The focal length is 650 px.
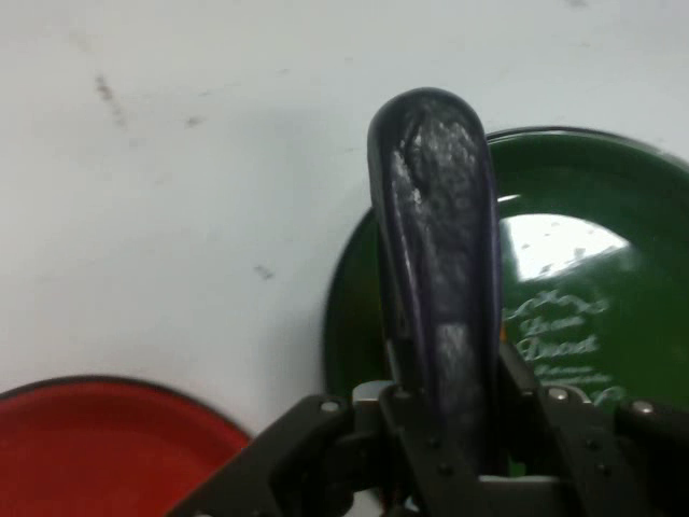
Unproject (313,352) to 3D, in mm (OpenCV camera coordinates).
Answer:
(-16, 49, 332)

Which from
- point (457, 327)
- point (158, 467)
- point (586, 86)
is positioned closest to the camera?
point (457, 327)

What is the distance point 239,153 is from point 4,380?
17.2 centimetres

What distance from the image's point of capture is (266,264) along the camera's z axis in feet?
1.140

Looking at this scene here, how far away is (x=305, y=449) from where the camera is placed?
12.0cm

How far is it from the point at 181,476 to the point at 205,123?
0.191 metres

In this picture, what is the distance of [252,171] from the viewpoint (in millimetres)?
362

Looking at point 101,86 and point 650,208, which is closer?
point 650,208

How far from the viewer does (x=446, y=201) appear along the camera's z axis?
0.566 feet

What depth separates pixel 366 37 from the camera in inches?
14.89

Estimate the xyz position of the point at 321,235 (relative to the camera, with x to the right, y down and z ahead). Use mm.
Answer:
(-13, -12, 349)

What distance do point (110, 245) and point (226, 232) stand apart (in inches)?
2.52

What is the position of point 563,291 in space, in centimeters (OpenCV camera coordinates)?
(10.9, 1.7, 32.8)

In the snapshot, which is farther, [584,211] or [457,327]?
[584,211]

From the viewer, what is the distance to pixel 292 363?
0.332 meters

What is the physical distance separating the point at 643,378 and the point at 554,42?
0.615ft

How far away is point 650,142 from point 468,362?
0.239 metres

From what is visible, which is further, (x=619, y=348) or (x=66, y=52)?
(x=66, y=52)

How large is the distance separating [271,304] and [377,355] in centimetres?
6.2

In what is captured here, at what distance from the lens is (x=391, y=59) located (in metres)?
0.373

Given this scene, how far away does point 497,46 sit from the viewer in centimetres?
36.9

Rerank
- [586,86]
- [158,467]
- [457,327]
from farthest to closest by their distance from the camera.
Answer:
1. [586,86]
2. [158,467]
3. [457,327]

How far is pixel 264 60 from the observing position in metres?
0.380
